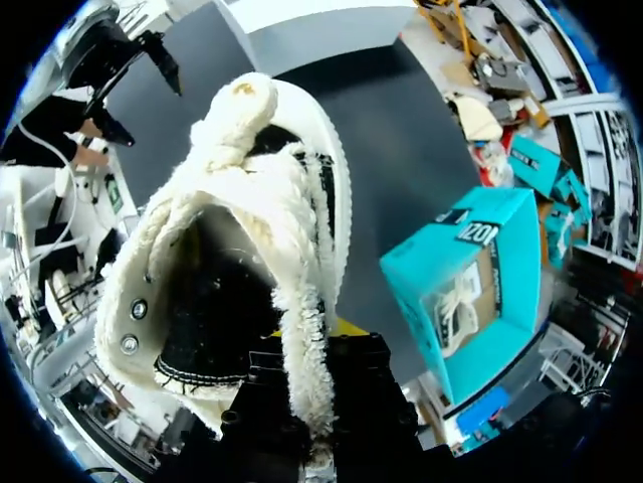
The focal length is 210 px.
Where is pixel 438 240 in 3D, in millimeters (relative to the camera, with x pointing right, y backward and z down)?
(187, -304, 4)

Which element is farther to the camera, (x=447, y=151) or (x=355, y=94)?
(x=447, y=151)

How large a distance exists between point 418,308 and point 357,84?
0.389 m

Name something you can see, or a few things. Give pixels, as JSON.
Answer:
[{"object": "shoe", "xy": [252, 201]}]

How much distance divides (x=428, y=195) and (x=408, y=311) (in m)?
0.217

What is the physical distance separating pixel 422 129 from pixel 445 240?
0.220 meters

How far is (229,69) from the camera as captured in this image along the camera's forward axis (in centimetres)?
28.7

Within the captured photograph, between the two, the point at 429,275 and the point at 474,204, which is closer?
the point at 429,275

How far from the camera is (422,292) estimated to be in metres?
0.233

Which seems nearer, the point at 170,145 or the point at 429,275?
the point at 429,275

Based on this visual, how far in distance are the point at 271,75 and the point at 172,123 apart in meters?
0.214

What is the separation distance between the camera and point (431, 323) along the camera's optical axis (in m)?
0.238

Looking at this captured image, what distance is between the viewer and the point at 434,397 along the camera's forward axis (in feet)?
2.538

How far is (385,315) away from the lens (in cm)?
40.5

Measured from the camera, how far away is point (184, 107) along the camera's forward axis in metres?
0.294

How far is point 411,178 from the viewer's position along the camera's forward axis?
356mm

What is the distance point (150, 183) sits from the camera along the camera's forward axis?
1.035 feet

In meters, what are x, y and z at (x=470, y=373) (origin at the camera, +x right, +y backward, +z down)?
(0.379, -0.358, 0.342)
